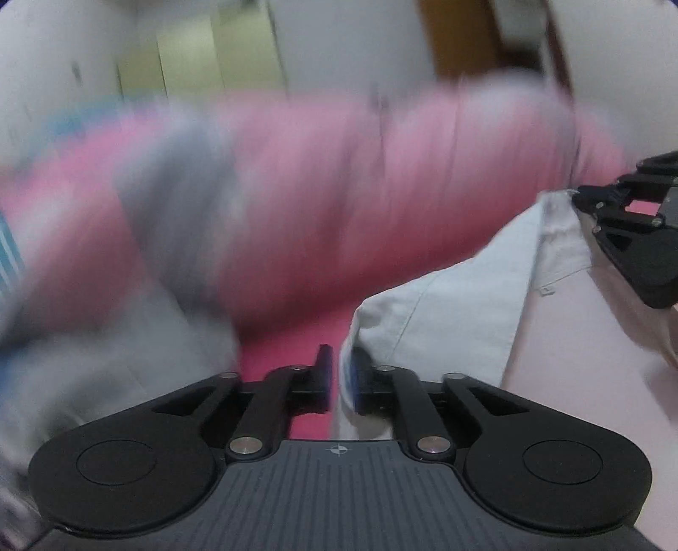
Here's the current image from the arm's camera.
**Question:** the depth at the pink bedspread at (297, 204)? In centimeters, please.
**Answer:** 32.1 cm.

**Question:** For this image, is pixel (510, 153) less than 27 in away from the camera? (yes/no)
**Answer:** Yes.

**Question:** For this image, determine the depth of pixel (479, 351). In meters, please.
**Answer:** 0.148 m.

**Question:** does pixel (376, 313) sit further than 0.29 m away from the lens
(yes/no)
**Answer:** No.

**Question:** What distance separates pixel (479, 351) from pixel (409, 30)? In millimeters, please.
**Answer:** 2414 mm.

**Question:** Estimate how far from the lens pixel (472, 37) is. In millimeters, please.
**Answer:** 1596 mm.

